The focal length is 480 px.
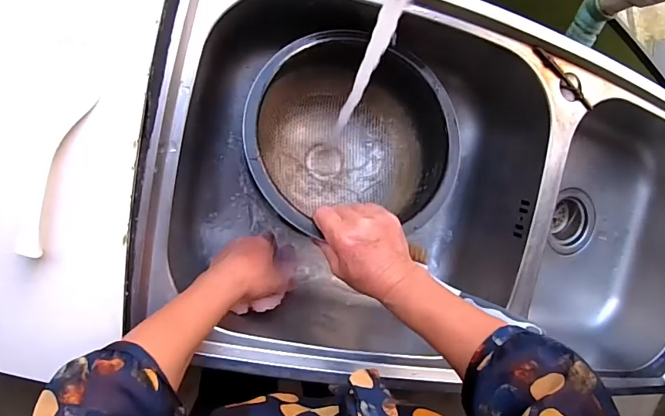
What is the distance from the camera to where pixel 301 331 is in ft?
1.933

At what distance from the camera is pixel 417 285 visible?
0.421 m

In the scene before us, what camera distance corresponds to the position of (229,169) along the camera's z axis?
0.613 m

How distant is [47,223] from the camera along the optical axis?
14.95 inches

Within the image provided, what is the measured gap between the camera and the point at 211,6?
41.3 cm

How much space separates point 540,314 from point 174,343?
1.966ft

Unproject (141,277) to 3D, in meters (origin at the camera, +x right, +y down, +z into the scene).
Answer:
(-0.186, 0.065, 0.433)

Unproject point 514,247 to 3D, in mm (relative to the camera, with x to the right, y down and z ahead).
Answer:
(215, 44, 533)

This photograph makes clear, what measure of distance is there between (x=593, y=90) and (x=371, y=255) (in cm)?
34.1

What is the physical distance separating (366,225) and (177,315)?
185mm

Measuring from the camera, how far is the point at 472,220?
630 millimetres

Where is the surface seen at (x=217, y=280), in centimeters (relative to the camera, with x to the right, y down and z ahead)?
(-10.7, 6.7, 43.2)

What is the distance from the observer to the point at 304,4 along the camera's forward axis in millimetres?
727

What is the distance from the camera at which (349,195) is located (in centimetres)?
62.5

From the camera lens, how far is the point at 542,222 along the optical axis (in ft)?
1.680
